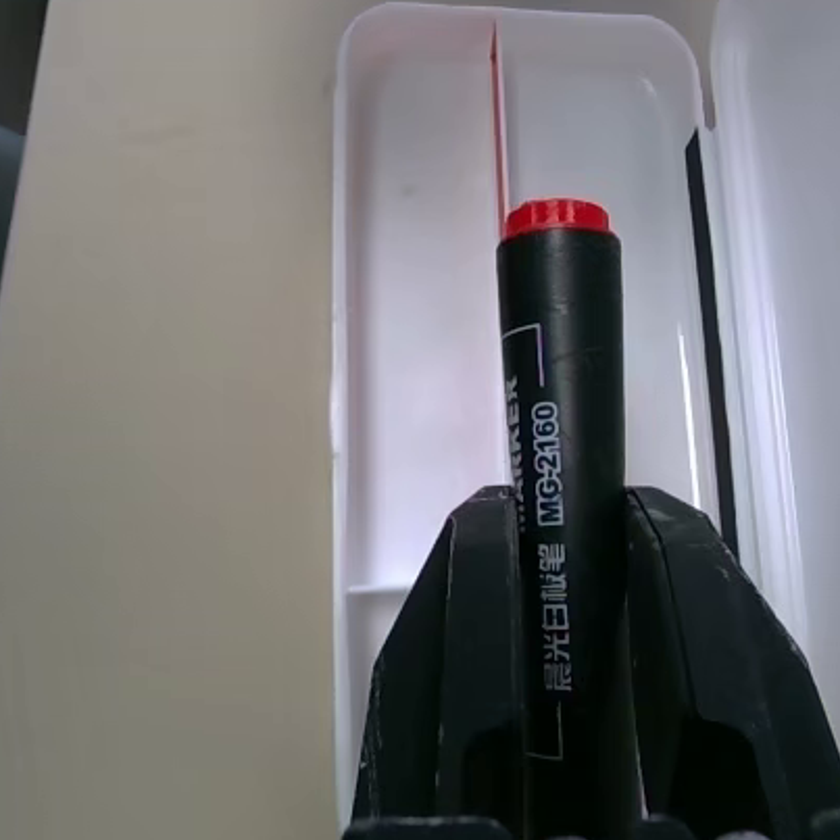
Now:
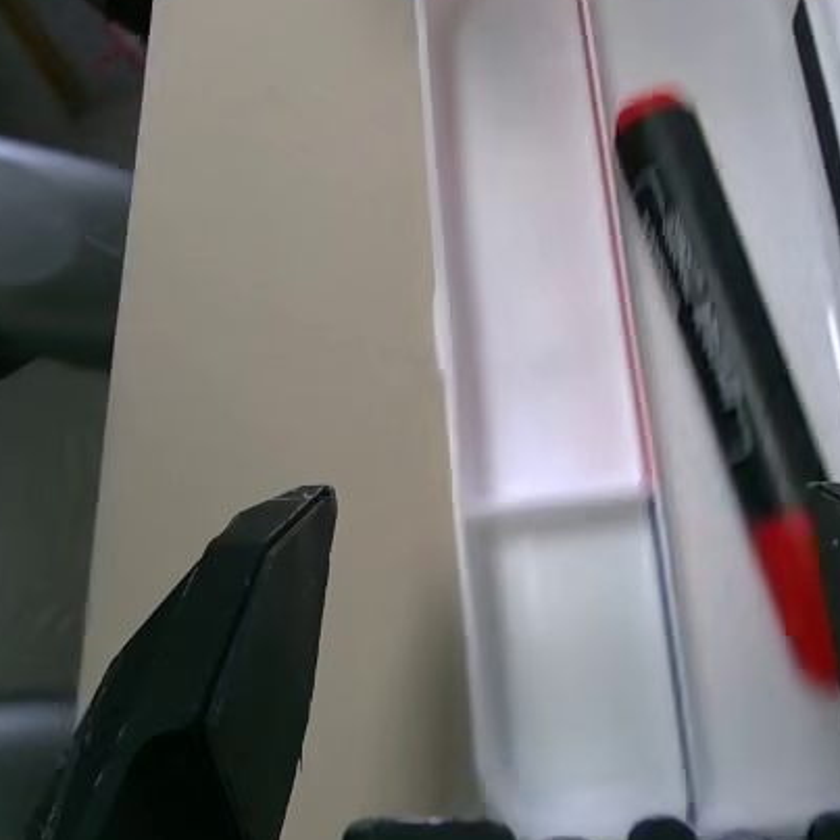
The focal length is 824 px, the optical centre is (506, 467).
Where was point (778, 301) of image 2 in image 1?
[647, 415]
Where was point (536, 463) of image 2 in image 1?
[416, 544]
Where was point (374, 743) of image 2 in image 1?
[238, 801]
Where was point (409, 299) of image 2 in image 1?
[305, 365]
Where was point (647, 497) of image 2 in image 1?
hidden
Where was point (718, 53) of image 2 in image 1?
[617, 170]
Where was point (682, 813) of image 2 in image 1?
out of view
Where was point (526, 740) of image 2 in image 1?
hidden
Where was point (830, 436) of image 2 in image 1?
hidden
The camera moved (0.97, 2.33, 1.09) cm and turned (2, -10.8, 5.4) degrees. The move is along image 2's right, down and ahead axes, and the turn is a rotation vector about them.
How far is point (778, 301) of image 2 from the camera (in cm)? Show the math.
In image 1: (647, 415)
Lens distortion: small
Without the rotation = (647, 415) rotated by (-2, 10.8, -5.4) degrees = (809, 421)
Disparity in y = 421 − 301 = 120 px
Pixels from centre = 421 − 467 = -46 px
Depth = (focal length × move down − pixels from centre × move ahead) ÷ disparity = (824 × 2.33 − (-46) × 1.09) ÷ 120 = (1919.92 − (-50.14)) ÷ 120 = 1970.06 ÷ 120 = 16.4 cm
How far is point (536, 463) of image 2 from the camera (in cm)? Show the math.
In image 1: (416, 544)
Lens distortion: small
Without the rotation = (416, 544) rotated by (-2, 10.8, -5.4) degrees = (581, 574)
Disparity in y = 574 − 463 = 111 px
Pixels from centre = 574 − 467 = 107 px
Depth = (focal length × move down − pixels from centre × move ahead) ÷ disparity = (824 × 2.33 − 107 × 1.09) ÷ 111 = (1919.92 − 116.63) ÷ 111 = 1803.29 ÷ 111 = 16.2 cm
